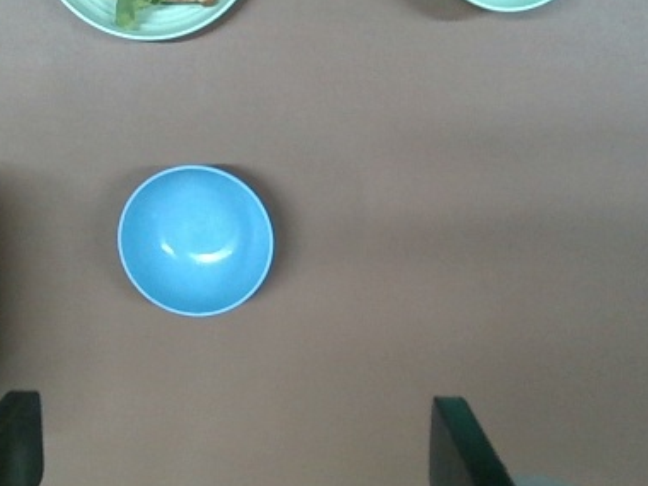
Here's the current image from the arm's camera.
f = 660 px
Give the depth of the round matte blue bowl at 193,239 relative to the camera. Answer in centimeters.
Approx. 62.4 centimeters.
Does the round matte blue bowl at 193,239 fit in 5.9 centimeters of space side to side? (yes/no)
No.
